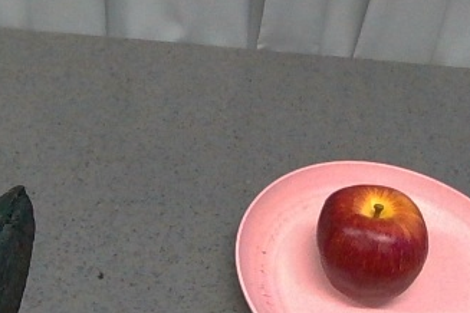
1. To centre the apple in a zoomed-in view, which direction should the image itself be dragged, right or left?
1: left
2: right
1
2. If the image were flipped top to bottom before planning, on which side, left or right, would the apple appear?
1: right
2: left
1
